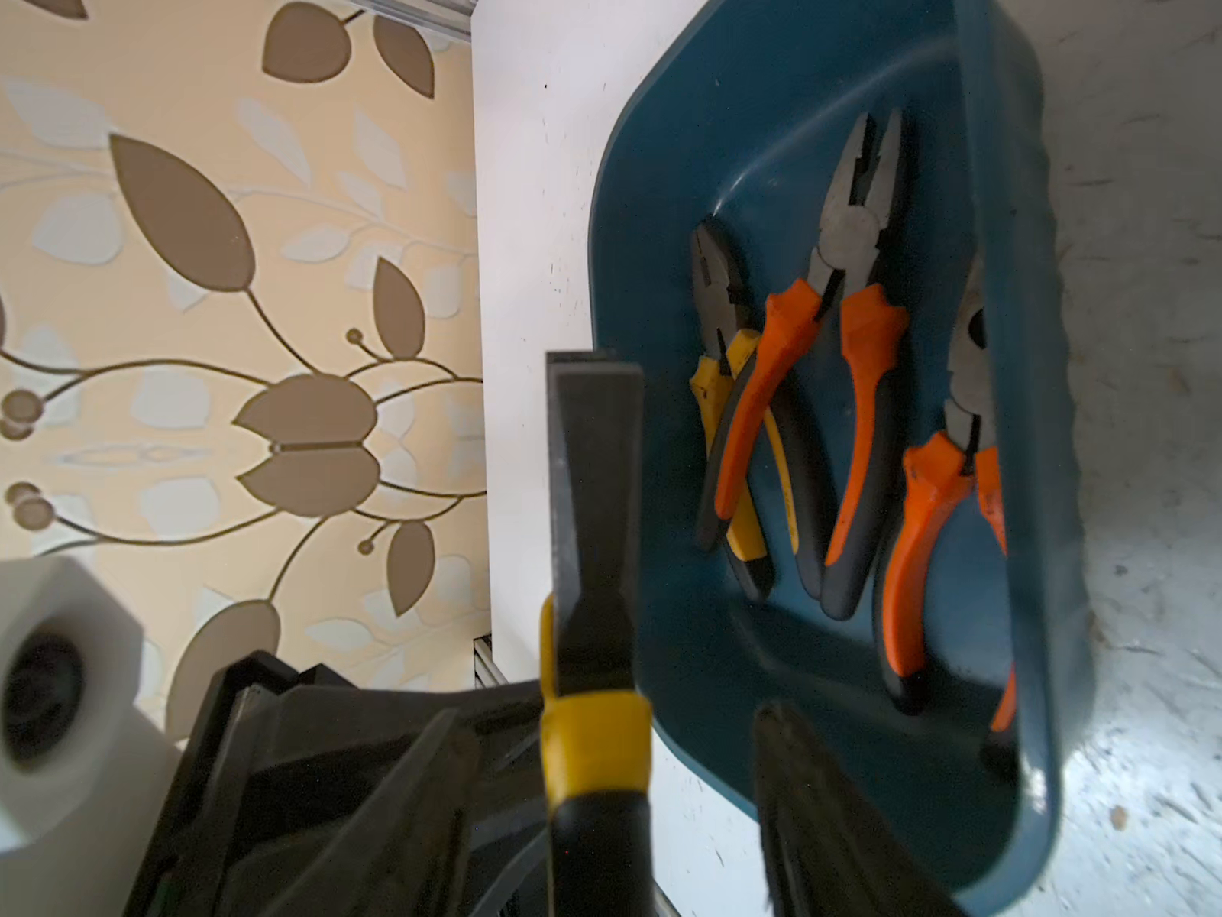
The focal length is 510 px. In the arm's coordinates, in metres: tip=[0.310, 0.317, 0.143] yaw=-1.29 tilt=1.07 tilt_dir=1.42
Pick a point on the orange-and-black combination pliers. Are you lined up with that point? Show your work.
Orange-and-black combination pliers: at (856, 215)
Where the gripper would land if lowered vertically: (977, 600)
Error right in the picture ≈ -0.038 m
Error up in the picture ≈ 0.120 m
Picture right, in the arm's axes = (cos(yaw), sin(yaw)) = (cos(-1.29), sin(-1.29)) = (0.277, -0.961)
Picture up, in the arm's axes = (-sin(yaw), cos(yaw)) = (0.961, 0.277)
Move = error right * picture right + error up * picture up = -0.038 * (0.277, -0.961) + 0.120 * (0.961, 0.277) = (0.105, 0.070) m
Target = tip + move = (0.310, 0.317) + (0.105, 0.070) = (0.415, 0.387) m
Distance to move = sqrt(0.105^2 + 0.070^2) = 0.126 m
Lined up (within 0.02 m)? 0.126 >= 0.02, so no
